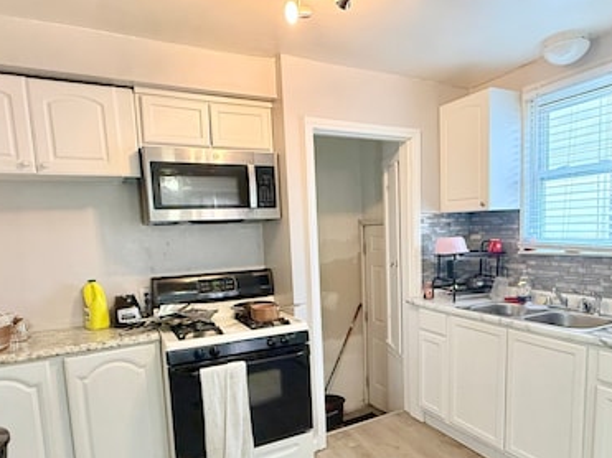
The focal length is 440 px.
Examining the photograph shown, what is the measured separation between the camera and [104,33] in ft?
8.03

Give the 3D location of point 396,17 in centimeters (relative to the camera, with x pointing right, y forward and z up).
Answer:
(46, 224, 101)

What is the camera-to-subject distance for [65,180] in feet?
8.71

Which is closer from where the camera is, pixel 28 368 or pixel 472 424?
pixel 28 368

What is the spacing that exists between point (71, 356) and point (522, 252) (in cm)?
276

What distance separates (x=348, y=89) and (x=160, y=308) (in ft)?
5.90

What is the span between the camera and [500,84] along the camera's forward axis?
10.1ft

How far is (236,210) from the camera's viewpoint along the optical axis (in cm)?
267

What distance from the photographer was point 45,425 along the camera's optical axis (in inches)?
83.1

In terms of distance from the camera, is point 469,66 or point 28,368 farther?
point 469,66

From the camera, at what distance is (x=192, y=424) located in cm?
215

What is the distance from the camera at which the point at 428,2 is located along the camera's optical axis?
2087 mm

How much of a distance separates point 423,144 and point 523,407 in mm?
1875

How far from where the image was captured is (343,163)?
3.83m

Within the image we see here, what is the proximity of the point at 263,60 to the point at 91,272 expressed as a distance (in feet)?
5.28

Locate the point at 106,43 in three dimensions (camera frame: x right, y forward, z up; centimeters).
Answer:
(-99, 245, 91)

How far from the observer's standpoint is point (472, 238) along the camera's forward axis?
3.32 meters

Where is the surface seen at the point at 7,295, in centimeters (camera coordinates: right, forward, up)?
(-160, 252, -38)

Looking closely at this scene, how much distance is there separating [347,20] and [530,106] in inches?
55.5

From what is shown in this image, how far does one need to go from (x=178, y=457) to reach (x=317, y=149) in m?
2.52

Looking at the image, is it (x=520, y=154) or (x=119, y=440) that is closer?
(x=119, y=440)
